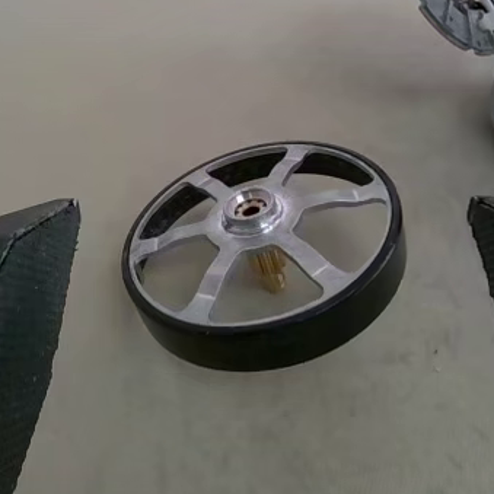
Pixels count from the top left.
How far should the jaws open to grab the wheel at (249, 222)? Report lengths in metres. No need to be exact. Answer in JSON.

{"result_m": 0.08}

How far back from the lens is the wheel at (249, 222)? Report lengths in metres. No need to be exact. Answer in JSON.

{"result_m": 0.17}

